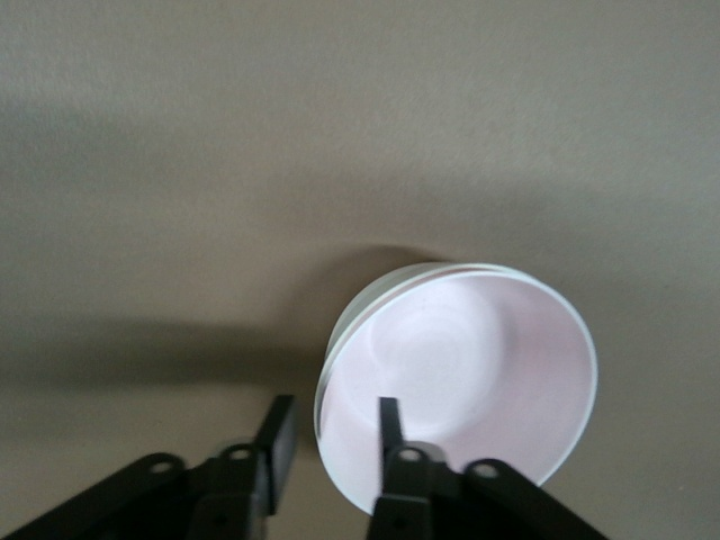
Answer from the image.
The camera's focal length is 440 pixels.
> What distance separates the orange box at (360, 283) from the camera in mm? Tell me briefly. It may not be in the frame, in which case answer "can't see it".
can't see it
> Locate the pink bowl with one point. It may not be in the frame, in which case answer "can't see it".
(467, 388)
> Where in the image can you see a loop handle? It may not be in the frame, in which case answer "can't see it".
can't see it
> Relative to the camera, is the surface at (689, 33) nearer than the surface at (62, 213)? Answer yes or no.
No.
> Length of the straight line joining the surface at (313, 478) and the surface at (483, 376) in mm? Tell me briefly.
99 millimeters or so.
